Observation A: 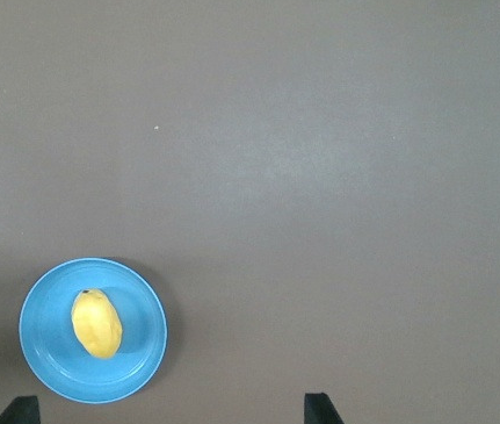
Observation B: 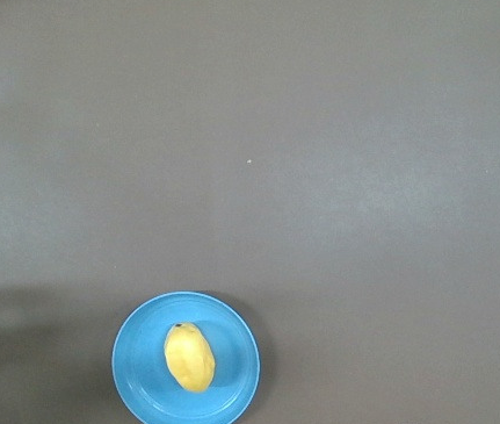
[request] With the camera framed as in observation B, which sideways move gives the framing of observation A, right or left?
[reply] right
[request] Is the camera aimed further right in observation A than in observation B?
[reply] yes
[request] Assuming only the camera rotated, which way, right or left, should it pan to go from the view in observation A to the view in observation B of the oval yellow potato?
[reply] left
